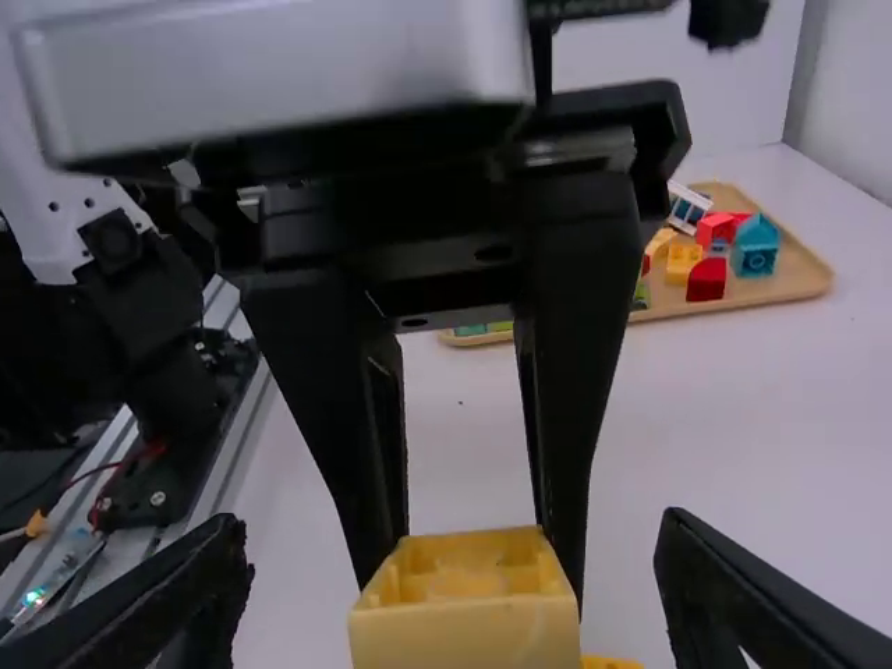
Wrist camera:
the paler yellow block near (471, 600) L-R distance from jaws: 0.1 inches right
